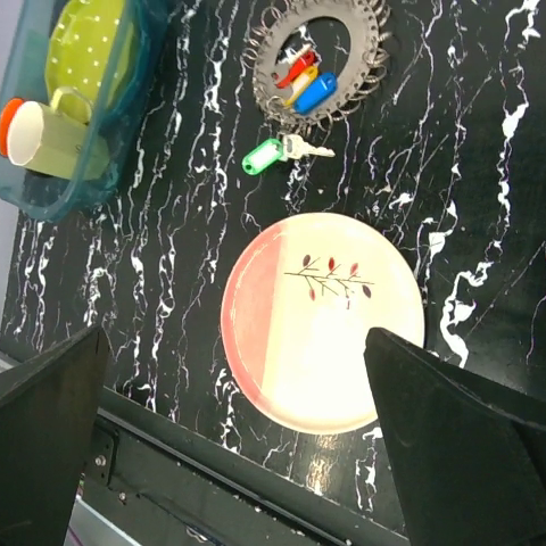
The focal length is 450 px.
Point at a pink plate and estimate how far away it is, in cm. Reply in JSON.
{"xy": [320, 279], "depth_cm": 42.8}
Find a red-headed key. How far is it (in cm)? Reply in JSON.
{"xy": [307, 59], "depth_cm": 45.6}
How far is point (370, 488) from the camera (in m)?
0.397
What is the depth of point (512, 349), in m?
0.341
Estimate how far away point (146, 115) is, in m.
0.596
